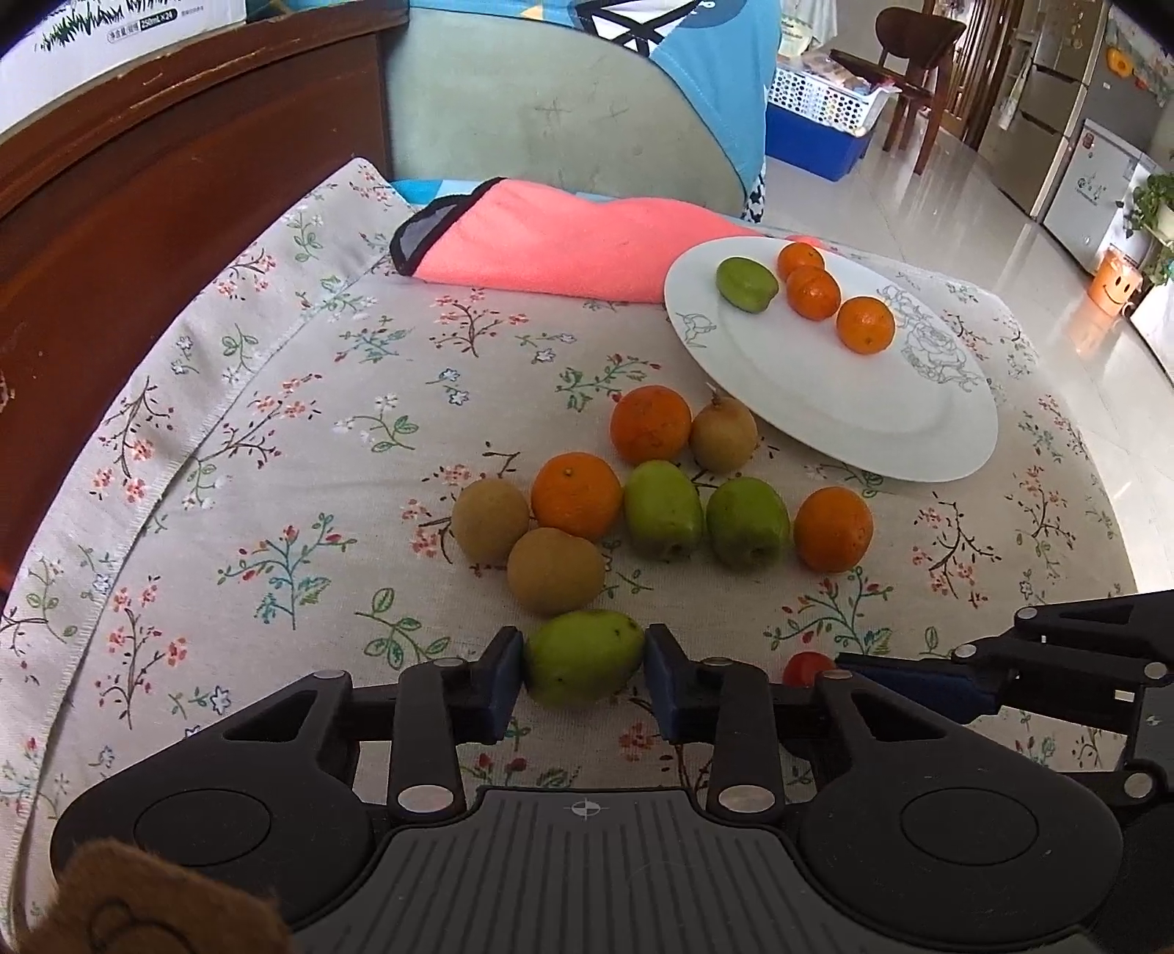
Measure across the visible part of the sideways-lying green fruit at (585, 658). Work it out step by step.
Actual size ≈ 2.6 cm
Edge pixels: (582, 610), (589, 705)
Size in the image = √((589 - 582)² + (705 - 610)²) = 95 px
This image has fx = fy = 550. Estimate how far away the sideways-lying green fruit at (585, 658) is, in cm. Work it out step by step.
Distance from the camera = focal length × actual size / size in the image = 550 × 2.6 / 95 = 15.1 cm
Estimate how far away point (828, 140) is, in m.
1.317
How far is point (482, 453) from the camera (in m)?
0.216
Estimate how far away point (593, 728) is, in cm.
15.9
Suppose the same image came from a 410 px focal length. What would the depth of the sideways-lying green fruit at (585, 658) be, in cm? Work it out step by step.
Distance from the camera = focal length × actual size / size in the image = 410 × 2.6 / 95 = 11.2 cm
